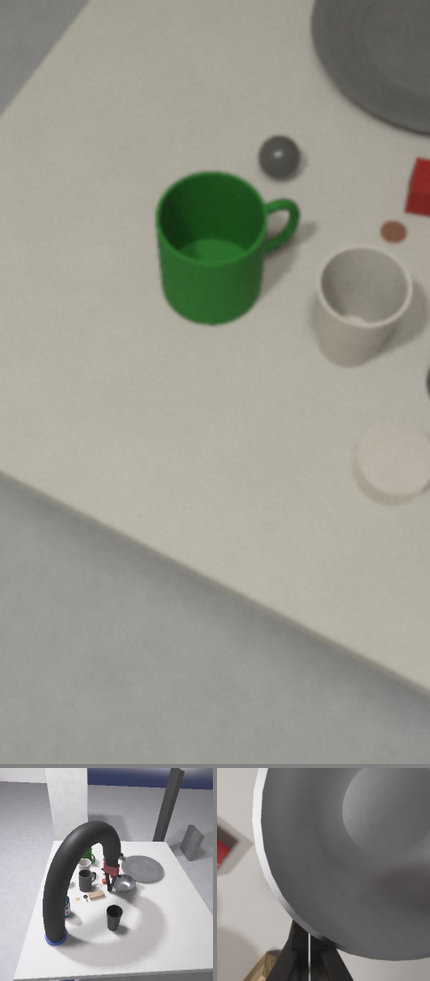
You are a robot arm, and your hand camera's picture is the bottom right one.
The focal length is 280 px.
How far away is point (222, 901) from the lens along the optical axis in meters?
0.170

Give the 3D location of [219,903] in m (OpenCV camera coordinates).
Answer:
(-0.063, 0.018, 0.171)

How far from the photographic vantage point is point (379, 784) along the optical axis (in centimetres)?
14.6

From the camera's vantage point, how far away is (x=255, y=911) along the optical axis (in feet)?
0.573

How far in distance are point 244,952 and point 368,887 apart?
9.3cm

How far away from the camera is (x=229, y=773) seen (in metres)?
0.143

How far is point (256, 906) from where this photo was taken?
17.3cm

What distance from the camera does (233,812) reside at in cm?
15.0

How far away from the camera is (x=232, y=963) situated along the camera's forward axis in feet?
0.620

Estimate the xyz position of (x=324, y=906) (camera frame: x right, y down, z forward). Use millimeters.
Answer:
(1, 16, 143)

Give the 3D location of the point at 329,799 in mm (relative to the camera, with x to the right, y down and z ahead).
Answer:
(3, -38, 147)

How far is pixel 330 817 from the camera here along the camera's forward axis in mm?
150

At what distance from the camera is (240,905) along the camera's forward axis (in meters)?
0.172
